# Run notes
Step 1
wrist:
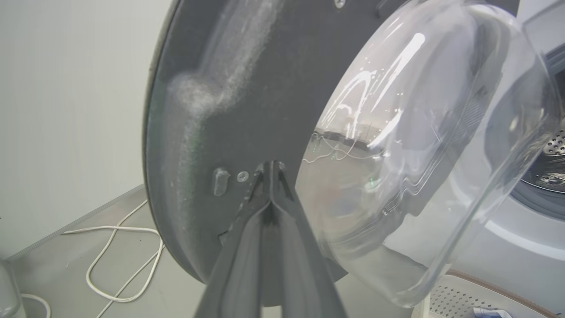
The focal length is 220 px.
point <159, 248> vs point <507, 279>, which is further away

point <159, 248>

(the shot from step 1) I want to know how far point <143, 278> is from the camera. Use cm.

61.2

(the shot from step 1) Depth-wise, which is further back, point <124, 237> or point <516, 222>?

point <124, 237>

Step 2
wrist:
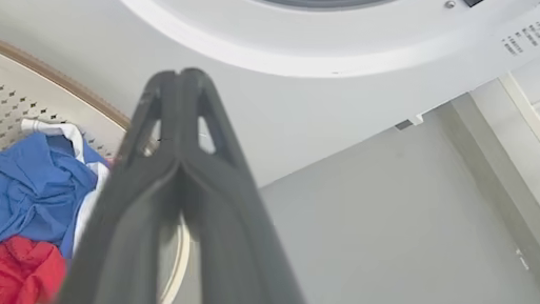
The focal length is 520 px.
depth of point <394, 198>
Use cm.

131.4

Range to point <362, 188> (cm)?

122.5

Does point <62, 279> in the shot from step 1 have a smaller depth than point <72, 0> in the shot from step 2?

No.

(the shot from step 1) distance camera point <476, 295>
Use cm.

44.6

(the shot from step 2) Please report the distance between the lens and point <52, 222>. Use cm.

47.4

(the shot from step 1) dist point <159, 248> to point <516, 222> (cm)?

92.2

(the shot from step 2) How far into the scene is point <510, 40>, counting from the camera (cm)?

52.6

